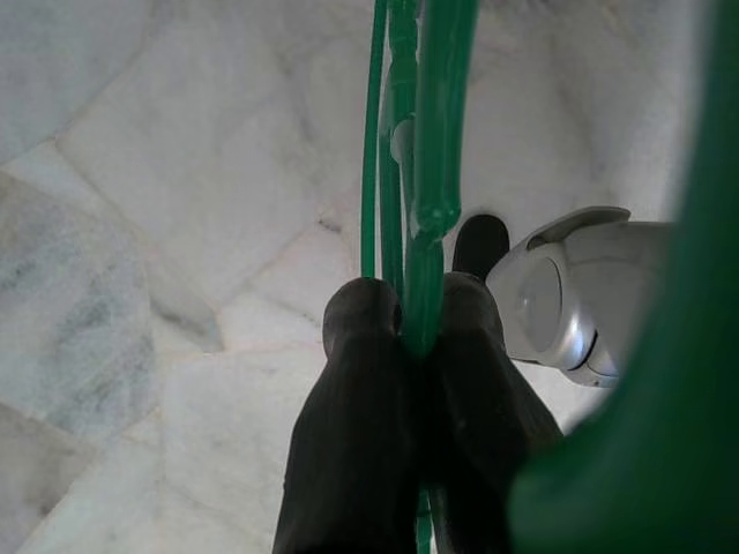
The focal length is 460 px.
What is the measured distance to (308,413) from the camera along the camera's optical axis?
6.8 centimetres

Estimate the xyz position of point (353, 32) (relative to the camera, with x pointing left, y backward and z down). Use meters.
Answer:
(0.019, -0.570, -0.307)

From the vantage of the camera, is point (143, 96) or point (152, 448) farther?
point (152, 448)

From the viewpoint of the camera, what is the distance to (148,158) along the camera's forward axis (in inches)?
23.69

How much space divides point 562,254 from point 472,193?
0.340m

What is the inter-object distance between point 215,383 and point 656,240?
604mm

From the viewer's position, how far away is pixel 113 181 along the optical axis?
60.5cm

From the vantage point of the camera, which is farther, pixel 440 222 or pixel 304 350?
pixel 304 350

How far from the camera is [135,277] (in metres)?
0.651

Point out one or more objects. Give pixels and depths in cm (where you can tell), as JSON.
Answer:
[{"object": "pale marble floor", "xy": [137, 173], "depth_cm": 60.4}, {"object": "green hanger", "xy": [420, 149]}]

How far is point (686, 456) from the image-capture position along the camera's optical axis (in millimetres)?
76

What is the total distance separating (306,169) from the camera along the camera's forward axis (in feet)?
1.958

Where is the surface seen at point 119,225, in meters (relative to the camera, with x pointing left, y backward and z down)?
(0.344, -0.638, -0.077)

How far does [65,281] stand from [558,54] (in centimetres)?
72.6

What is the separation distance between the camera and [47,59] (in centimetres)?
59.3

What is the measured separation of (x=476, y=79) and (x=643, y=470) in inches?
22.51

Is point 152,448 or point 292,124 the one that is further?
point 152,448

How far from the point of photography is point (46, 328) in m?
0.671
